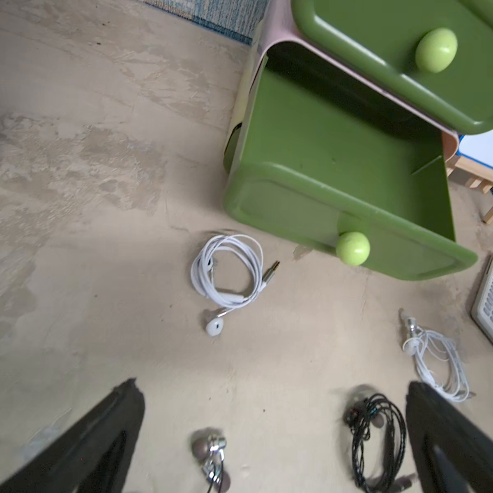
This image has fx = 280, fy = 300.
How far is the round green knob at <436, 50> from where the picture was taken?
7 inches
